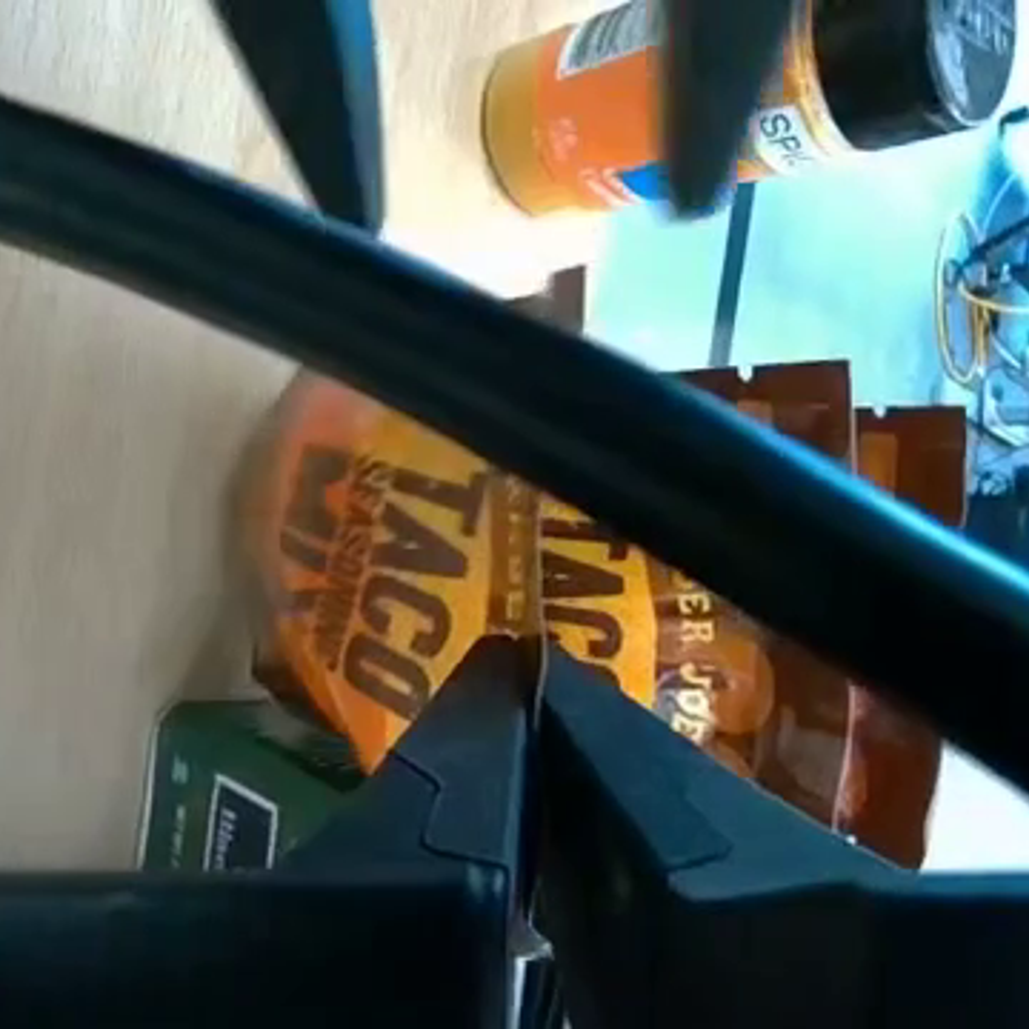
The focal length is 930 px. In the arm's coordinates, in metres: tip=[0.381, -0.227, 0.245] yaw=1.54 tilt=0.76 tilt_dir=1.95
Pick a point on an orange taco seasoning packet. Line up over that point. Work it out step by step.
Orange taco seasoning packet: pixel (418, 584)
Spot straight below the gripper: (403, 644)
Offset right in the image: about 0.000 m
Offset up in the image: about 0.009 m
Image right, in the arm's axes = (cos(yaw), sin(yaw)) = (cos(1.54), sin(1.54)) = (0.031, 1.000)
Image up, in the arm's axes = (-sin(yaw), cos(yaw)) = (-1.000, 0.031)
Move = offset right * image right + offset up * image up = 0.000 * (0.031, 1.000) + 0.009 * (-1.000, 0.031) = (-0.009, 0.000) m
Goal = tip + move = (0.381, -0.227) + (-0.009, 0.000) = (0.372, -0.227) m
Length of the move = sqrt((-0.009)^2 + 0.000^2) = 0.009 m
Already lined up (within 0.02 m)? 0.009 < 0.02, so yes
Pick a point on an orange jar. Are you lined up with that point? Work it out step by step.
Orange jar: pixel (615, 115)
Spot straight below the gripper: (403, 644)
Offset right in the image: about 0.097 m
Offset up in the image: about 0.103 m
Image right, in the arm's axes = (cos(yaw), sin(yaw)) = (cos(1.54), sin(1.54)) = (0.031, 1.000)
Image up, in the arm's axes = (-sin(yaw), cos(yaw)) = (-1.000, 0.031)
Move = offset right * image right + offset up * image up = 0.097 * (0.031, 1.000) + 0.103 * (-1.000, 0.031) = (-0.100, 0.100) m
Goal = tip + move = (0.381, -0.227) + (-0.100, 0.100) = (0.281, -0.127) m
Length of the move = sqrt((-0.100)^2 + 0.100^2) = 0.141 m
Lined up (within 0.02 m)? 0.141 >= 0.02, so no
